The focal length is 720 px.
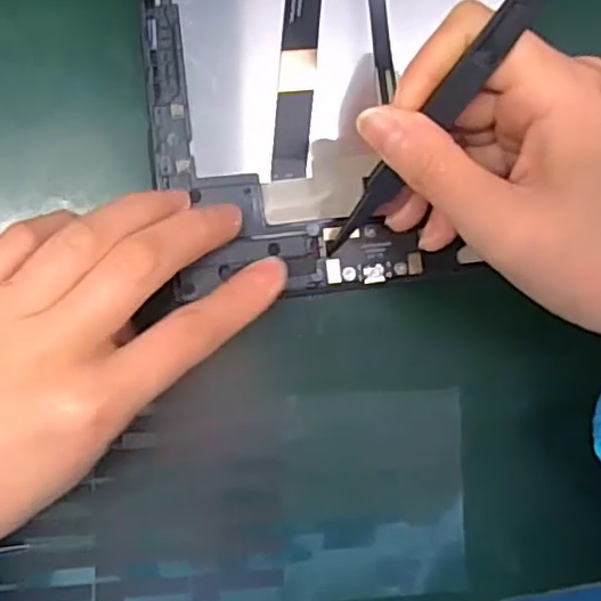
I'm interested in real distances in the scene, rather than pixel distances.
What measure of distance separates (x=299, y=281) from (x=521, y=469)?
126 millimetres

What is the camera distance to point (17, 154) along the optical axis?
272 millimetres

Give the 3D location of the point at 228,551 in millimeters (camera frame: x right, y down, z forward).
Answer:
(-29, 99, 299)

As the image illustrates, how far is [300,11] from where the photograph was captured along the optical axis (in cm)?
26.5

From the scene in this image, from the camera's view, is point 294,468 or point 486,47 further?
point 294,468

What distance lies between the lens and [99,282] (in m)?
0.22

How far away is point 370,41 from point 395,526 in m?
0.20

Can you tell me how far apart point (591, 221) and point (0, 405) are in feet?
0.60

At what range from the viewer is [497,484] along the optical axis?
1.026 feet

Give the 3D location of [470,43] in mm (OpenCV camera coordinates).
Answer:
(51, -78, 213)

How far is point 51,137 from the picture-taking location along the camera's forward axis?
0.27m

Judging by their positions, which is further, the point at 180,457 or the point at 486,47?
the point at 180,457

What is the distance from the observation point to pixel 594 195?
8.26 inches

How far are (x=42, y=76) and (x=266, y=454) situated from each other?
0.18 meters

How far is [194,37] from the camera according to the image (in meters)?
0.26

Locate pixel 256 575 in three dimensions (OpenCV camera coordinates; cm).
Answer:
(-1.8, 10.8, 30.0)

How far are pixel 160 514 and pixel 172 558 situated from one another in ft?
0.06

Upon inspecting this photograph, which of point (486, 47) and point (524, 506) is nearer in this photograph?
point (486, 47)

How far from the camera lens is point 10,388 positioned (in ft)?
0.71

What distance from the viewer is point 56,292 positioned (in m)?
0.22

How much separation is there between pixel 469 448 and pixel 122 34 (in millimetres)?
222
